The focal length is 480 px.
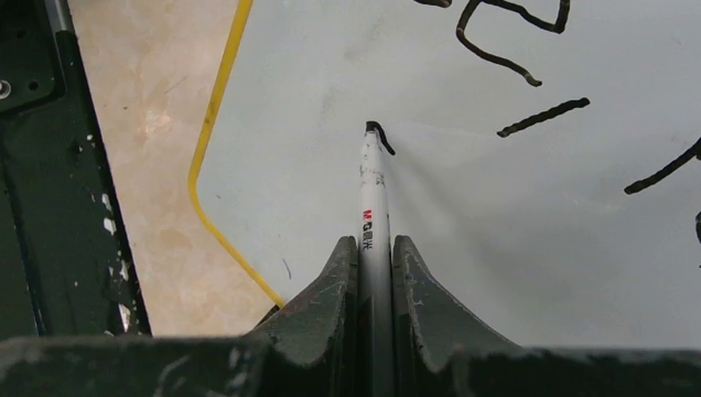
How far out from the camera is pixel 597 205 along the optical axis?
0.467 ft

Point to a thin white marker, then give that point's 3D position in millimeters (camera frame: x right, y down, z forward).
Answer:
(373, 201), at (7, 1, 151)

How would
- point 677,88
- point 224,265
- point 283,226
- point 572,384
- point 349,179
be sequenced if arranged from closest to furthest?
1. point 572,384
2. point 677,88
3. point 349,179
4. point 283,226
5. point 224,265

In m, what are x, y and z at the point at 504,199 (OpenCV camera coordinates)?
(0.054, 0.000, 0.162)

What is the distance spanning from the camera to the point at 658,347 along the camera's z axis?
0.150 m

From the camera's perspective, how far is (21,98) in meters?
0.341

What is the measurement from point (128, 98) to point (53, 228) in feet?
0.328

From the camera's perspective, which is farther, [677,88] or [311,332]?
[677,88]

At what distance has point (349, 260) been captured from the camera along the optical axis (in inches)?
4.67

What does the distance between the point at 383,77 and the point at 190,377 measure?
150 millimetres

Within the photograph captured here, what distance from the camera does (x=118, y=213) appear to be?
33.9 centimetres

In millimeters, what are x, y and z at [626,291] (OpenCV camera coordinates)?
(90, 31, 148)

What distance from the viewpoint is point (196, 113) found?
1.102 ft

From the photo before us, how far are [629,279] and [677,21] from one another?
0.261 feet

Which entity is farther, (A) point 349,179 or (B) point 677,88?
(A) point 349,179

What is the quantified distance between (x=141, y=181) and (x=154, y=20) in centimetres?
11.6

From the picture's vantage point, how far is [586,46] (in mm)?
125

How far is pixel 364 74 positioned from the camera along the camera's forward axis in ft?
0.579
